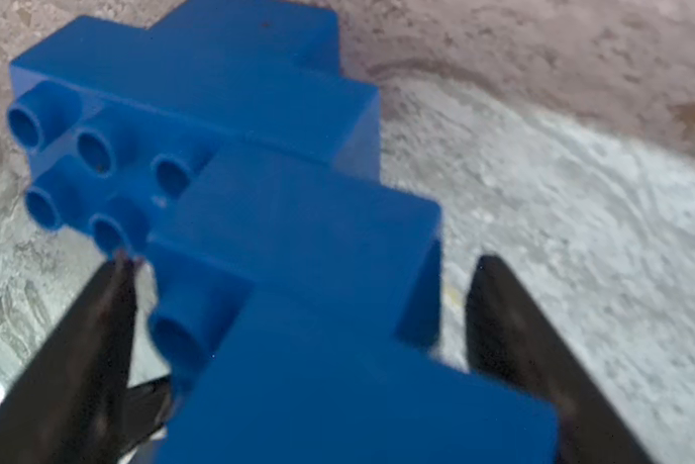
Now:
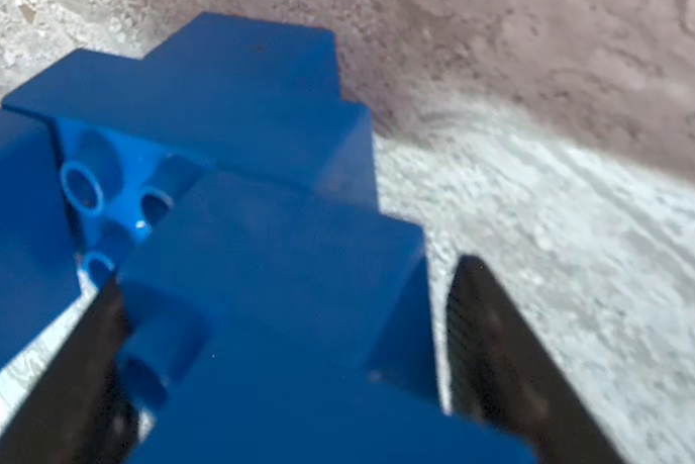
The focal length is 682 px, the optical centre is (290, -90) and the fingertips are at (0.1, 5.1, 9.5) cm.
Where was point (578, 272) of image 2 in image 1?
[522, 205]
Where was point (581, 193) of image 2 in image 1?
[514, 126]
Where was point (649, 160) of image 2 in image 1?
[568, 85]
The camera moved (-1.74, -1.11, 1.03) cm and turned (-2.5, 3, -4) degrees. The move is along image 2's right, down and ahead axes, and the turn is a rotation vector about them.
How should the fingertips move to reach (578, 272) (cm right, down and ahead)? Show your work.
In image 1: (522, 205)
Lens distortion: small
Without the rotation = (522, 205) rotated by (2.5, -3, 4) degrees = (460, 180)
Disparity in x = 460 - 578 = -118 px
Pixels from centre = 460 - 290 = 170 px
Depth = (focal length * move right - pixels from centre * move ahead) / disparity = (682 * (-1.74) - 170 * 1.03) / (-118) = (-1186.68 - 175.1) / (-118) = -1361.78 / (-118) = 11.5 cm
Right of the camera ~ 4.9 cm
Down from the camera ~ 5.7 cm
From the fingertips = (right, down, depth) - fingertips = (4.9, 5.7, 11.5) - (0.1, 5.1, 9.5) = (4.8, 0.6, 2.0) cm
Between the fingers? no
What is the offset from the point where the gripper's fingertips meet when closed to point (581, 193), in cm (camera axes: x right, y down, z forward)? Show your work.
In image 1: (514, 126)
Lens distortion: small
Without the rotation = (514, 126) rotated by (2.5, -3, 4) degrees = (458, 104)
Disparity in x = 458 - 581 = -123 px
Pixels from centre = 458 - 290 = 168 px
Depth = (focal length * move right - pixels from centre * move ahead) / disparity = (682 * (-1.74) - 168 * 1.03) / (-123) = (-1186.68 - 173.04) / (-123) = -1359.72 / (-123) = 11.1 cm
Right of the camera ~ 4.7 cm
Down from the camera ~ 4.3 cm
From the fingertips = (right, down, depth) - fingertips = (4.7, 4.3, 11.1) - (0.1, 5.1, 9.5) = (4.6, -0.8, 1.6) cm
Between the fingers? no
